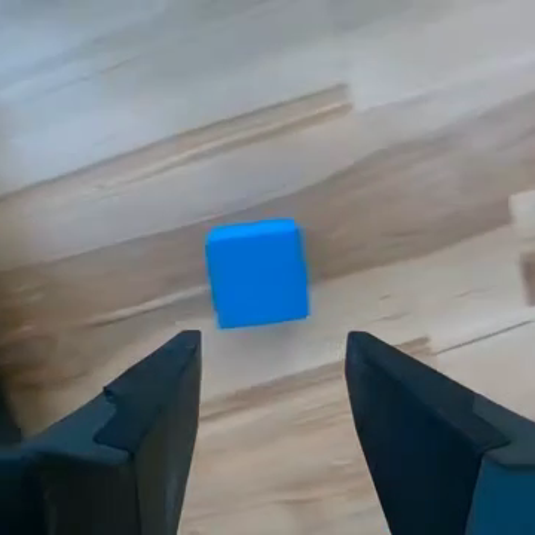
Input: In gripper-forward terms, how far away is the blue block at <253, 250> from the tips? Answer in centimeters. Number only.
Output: 4.8
